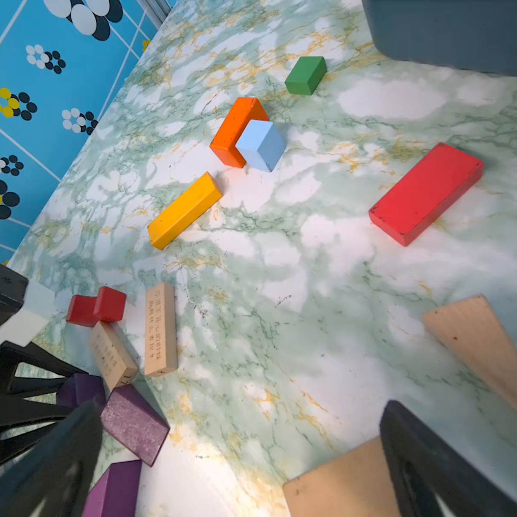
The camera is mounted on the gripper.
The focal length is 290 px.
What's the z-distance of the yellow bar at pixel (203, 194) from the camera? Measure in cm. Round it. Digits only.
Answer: 29
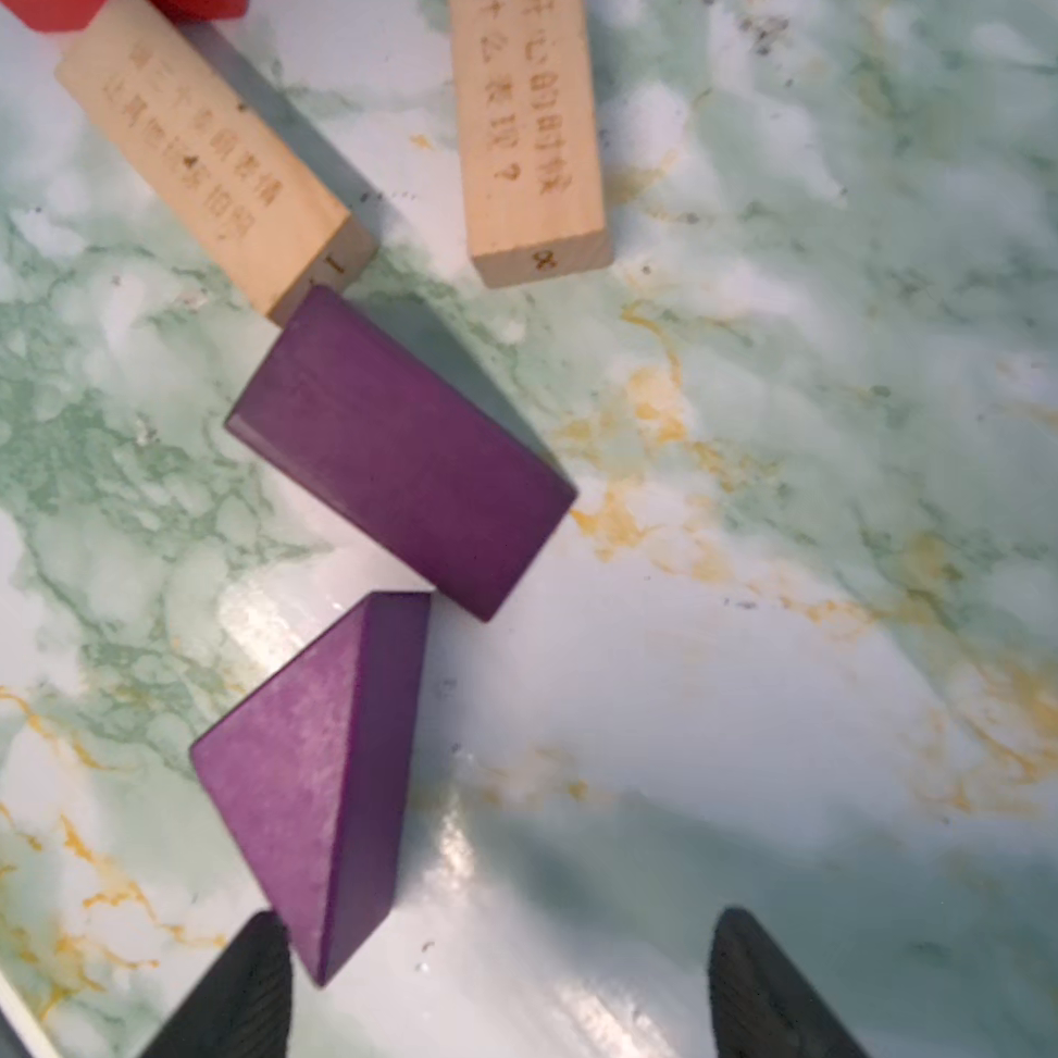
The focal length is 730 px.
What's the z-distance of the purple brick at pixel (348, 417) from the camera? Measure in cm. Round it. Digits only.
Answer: 13
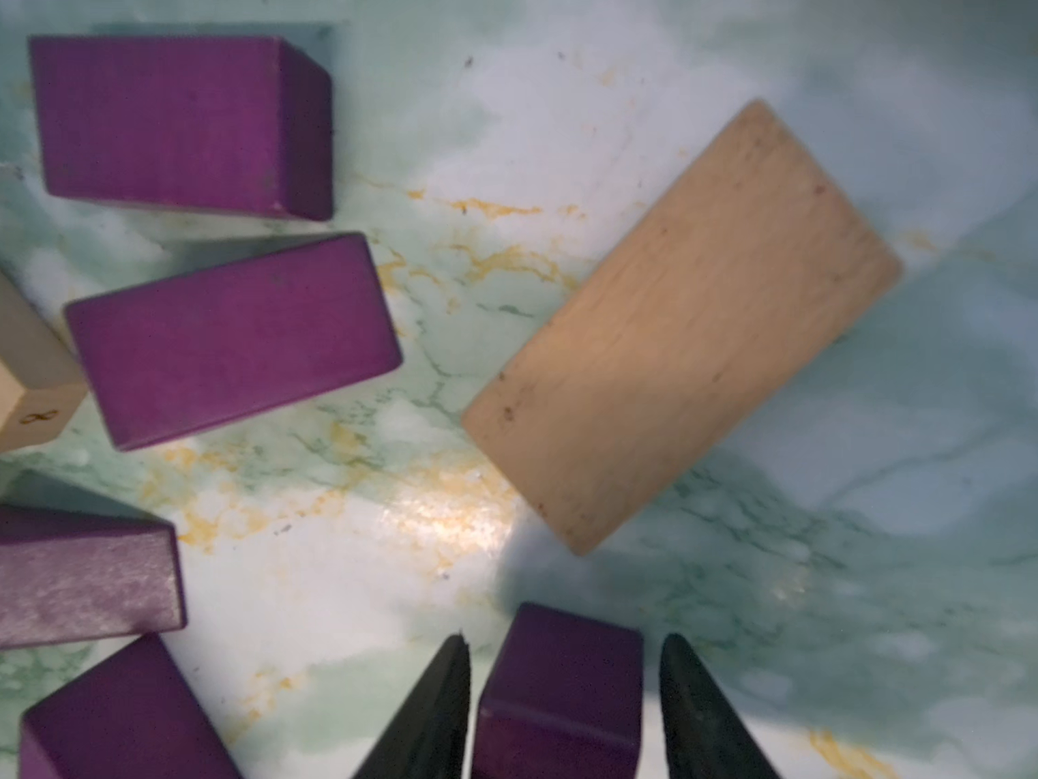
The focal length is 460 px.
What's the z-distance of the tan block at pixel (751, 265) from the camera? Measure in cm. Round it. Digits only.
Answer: 6
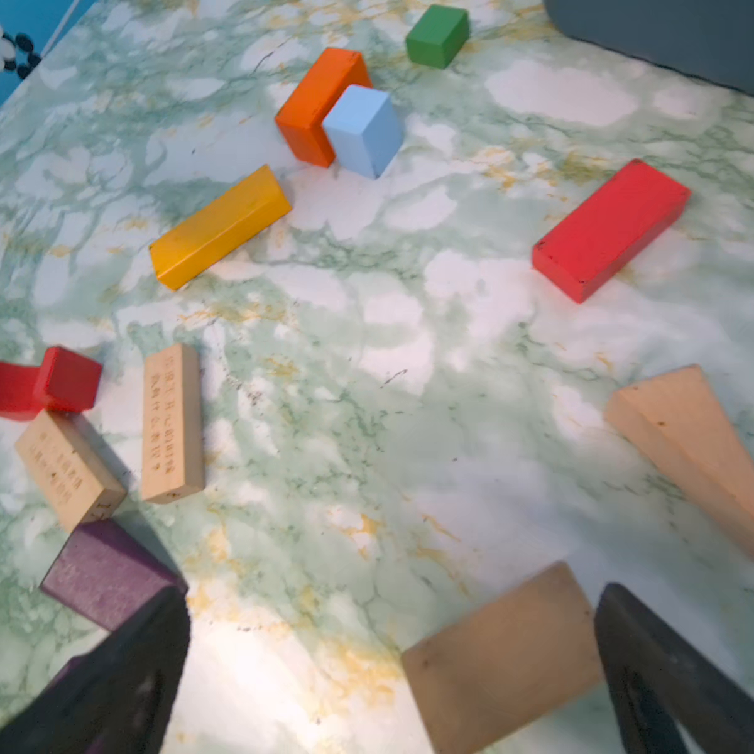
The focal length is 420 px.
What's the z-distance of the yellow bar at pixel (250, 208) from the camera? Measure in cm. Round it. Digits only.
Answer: 25
